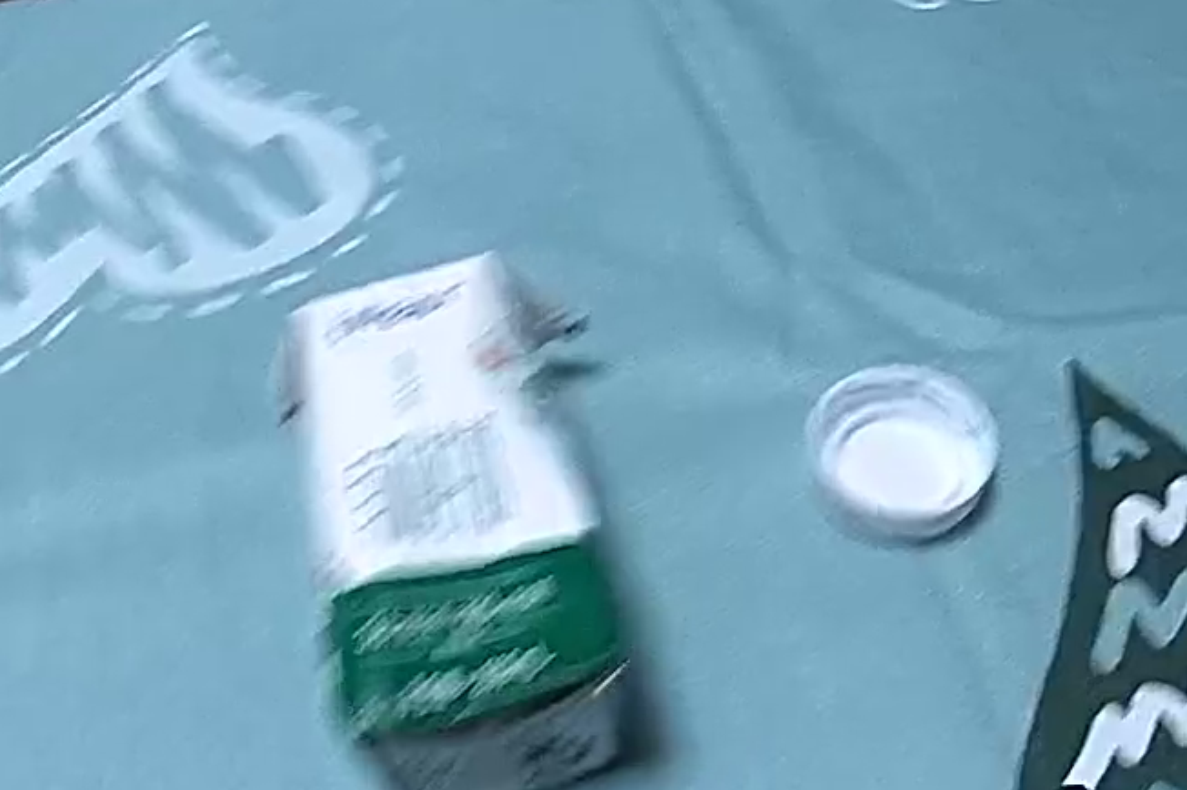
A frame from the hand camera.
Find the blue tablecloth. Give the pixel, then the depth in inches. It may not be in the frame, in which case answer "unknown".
(872,155), 12.1 inches
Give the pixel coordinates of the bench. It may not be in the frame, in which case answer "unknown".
unknown
